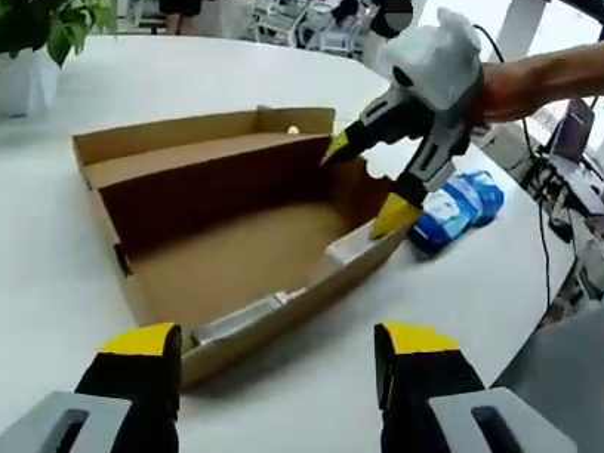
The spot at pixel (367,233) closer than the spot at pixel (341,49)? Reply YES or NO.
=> YES
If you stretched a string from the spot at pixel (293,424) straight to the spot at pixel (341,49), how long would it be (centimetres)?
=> The spot at pixel (341,49) lies at a distance from the spot at pixel (293,424) of about 370.1 centimetres.
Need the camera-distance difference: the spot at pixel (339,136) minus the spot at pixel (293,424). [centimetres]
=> The depth of the spot at pixel (339,136) minus the depth of the spot at pixel (293,424) comes out to 9.6 centimetres.
